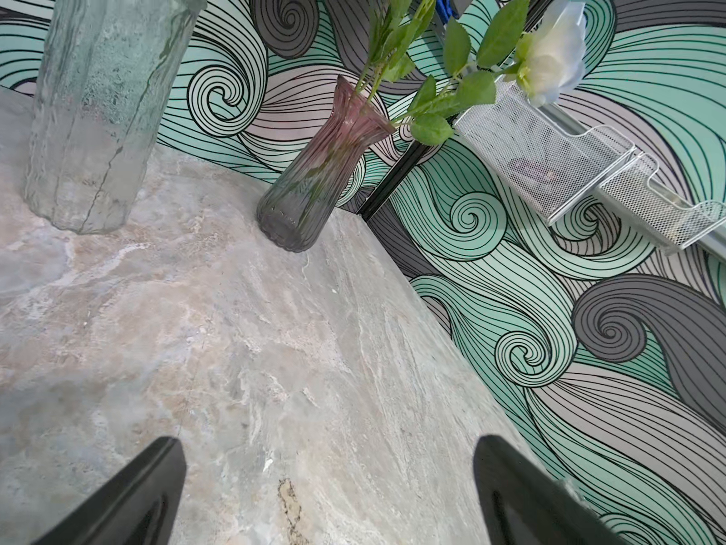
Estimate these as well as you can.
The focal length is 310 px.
fingertip-to-white rose lateral offset:
Right by 22.4 cm.
remaining stroke from the jaw tips to the white rose:
30.5 cm.
